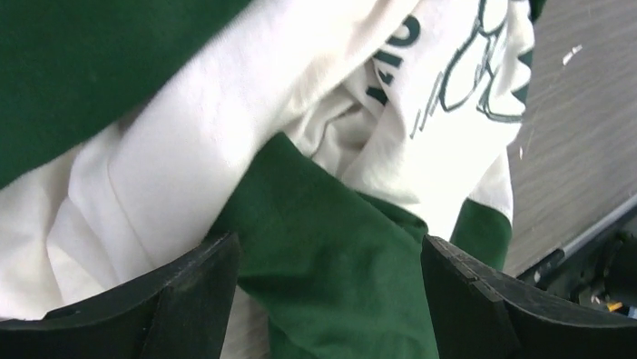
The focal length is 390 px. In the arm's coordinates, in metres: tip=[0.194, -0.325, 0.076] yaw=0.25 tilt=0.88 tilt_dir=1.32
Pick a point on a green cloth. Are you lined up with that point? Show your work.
Green cloth: pixel (32, 78)
Where the gripper would land if lowered straight down: (307, 237)
Offset right in the picture ≈ -0.091 m
Offset up in the picture ≈ 0.059 m
Picture right, in the arm's axes = (cos(yaw), sin(yaw)) = (cos(0.25), sin(0.25)) = (0.969, 0.247)
Picture up, in the arm's axes = (-sin(yaw), cos(yaw)) = (-0.247, 0.969)
Move = offset right * picture right + offset up * picture up = -0.091 * (0.969, 0.247) + 0.059 * (-0.247, 0.969) = (-0.103, 0.035) m
Goal = tip + move = (0.194, -0.325) + (-0.103, 0.035) = (0.091, -0.290) m
Length of the move = sqrt((-0.103)^2 + 0.035^2) = 0.109 m
Lined up (within 0.02 m)? 0.109 >= 0.02, so no
